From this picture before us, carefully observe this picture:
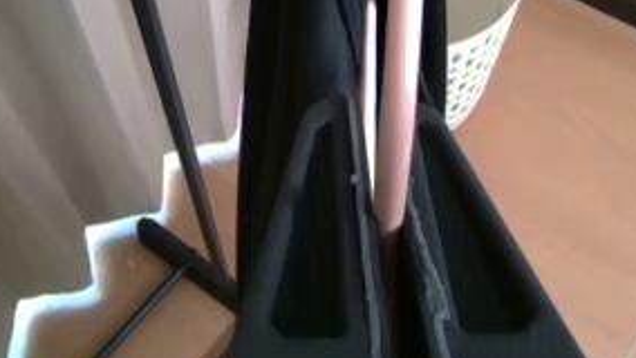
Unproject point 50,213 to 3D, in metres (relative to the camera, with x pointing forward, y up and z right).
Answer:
(1.028, -0.048, -0.377)

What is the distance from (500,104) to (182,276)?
26.84 inches

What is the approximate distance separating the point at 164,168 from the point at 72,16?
0.454 meters

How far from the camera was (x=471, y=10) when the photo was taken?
134.6 cm

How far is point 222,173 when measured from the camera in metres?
1.338

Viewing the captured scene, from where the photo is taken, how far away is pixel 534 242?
4.083ft

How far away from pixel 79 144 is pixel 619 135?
0.964m

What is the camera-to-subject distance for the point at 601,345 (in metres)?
1.144

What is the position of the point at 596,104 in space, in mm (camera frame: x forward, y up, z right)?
(1398, 147, 541)

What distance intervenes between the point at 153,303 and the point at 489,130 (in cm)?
68.2

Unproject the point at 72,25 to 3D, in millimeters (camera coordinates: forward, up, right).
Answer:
(826, 177, -281)

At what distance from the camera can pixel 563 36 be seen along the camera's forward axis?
1494mm

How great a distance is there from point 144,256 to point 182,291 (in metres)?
0.097

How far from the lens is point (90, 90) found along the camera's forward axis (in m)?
0.923

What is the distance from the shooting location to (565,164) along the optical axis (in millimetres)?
1324

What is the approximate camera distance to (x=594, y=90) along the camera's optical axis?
4.644ft

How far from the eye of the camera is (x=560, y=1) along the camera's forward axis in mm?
1552

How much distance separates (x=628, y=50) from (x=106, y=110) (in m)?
1.059
